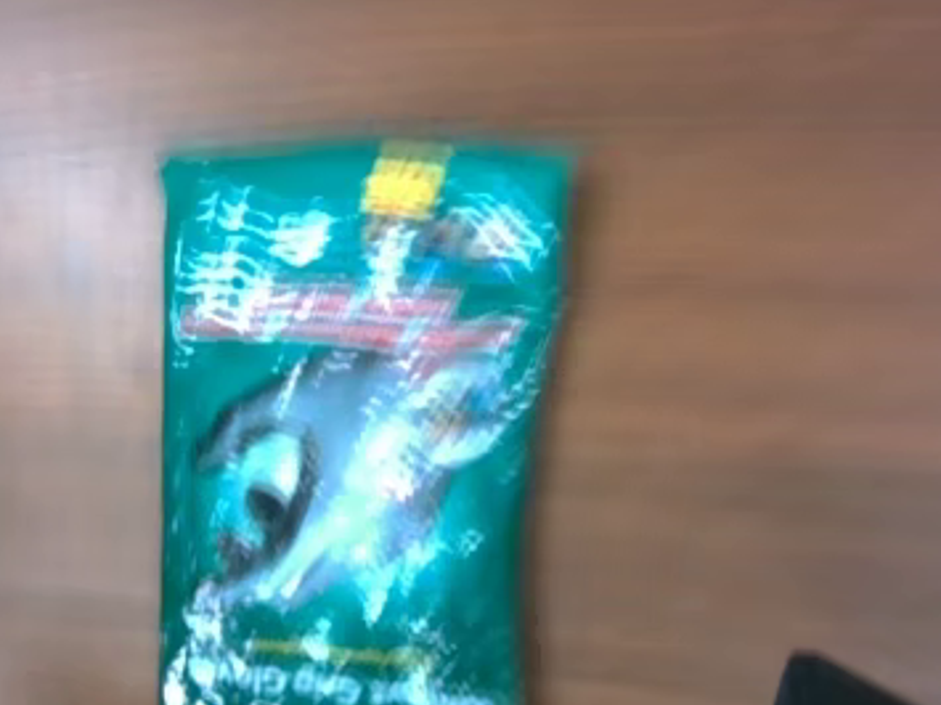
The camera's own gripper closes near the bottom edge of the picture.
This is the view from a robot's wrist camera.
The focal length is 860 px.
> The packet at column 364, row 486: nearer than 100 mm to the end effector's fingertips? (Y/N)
N
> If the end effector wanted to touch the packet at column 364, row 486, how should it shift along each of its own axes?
1 mm to the right, then 83 mm down, then 177 mm forward
